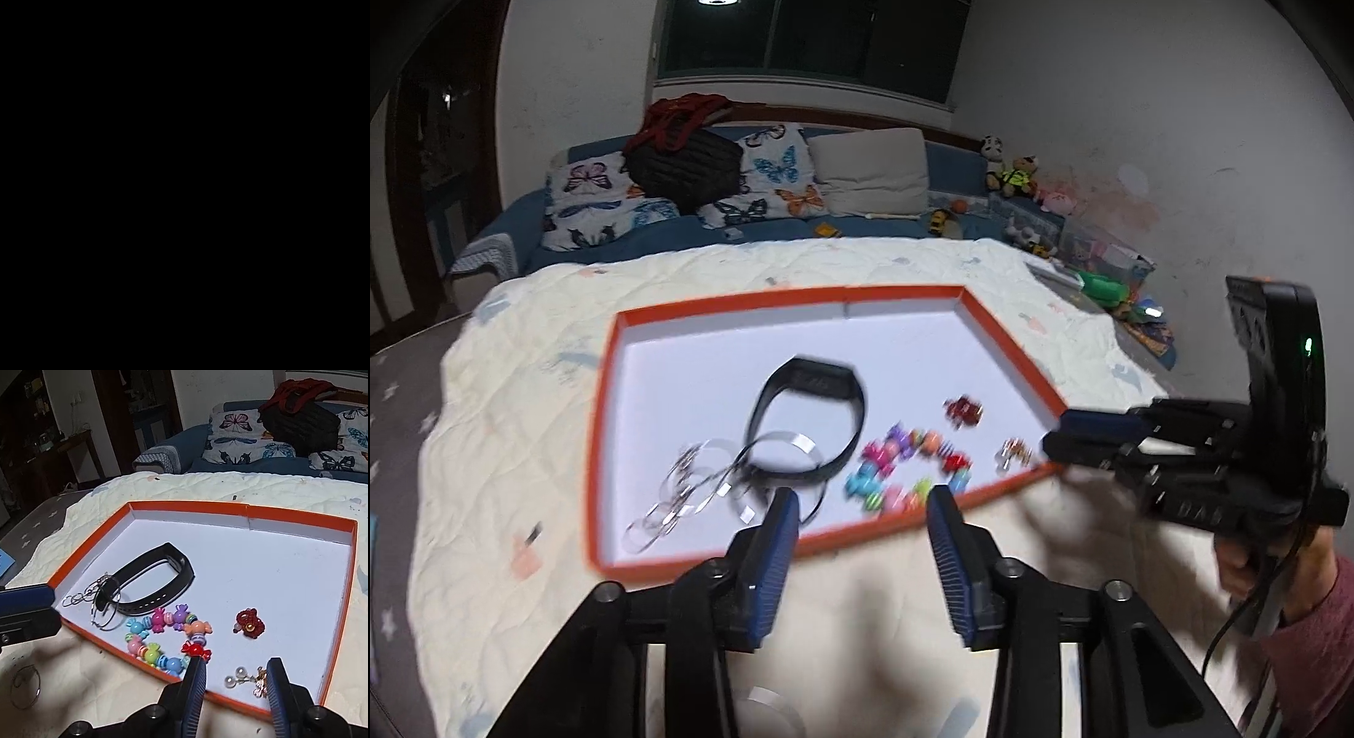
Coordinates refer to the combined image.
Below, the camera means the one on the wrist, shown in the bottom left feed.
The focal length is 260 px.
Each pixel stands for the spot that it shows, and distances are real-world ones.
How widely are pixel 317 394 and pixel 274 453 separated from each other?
1.954 feet

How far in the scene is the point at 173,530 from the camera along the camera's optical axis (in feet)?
1.039

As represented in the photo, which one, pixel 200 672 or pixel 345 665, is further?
pixel 345 665

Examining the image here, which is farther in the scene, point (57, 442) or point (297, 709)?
point (57, 442)

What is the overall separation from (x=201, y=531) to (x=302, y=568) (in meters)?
0.129

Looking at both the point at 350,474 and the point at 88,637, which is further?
the point at 350,474

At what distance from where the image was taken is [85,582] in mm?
295

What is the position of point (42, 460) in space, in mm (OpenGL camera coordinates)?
(-1410, 951, -2096)

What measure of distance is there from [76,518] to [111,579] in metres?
0.264

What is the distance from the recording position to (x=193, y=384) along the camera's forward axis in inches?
67.24

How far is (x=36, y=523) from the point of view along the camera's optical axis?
590 mm

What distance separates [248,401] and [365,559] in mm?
1749

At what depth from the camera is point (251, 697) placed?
0.450 feet

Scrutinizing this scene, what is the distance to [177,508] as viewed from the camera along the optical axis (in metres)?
0.321

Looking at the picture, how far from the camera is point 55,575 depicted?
0.281 m

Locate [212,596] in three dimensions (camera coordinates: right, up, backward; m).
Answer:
(0.024, -0.036, -0.215)

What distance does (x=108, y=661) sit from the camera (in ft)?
0.644

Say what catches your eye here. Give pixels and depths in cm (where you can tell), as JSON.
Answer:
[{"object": "candy bracelet", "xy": [169, 637]}, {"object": "pearl earring", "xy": [248, 679], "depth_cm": 14.7}, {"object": "orange tray", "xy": [347, 575]}]
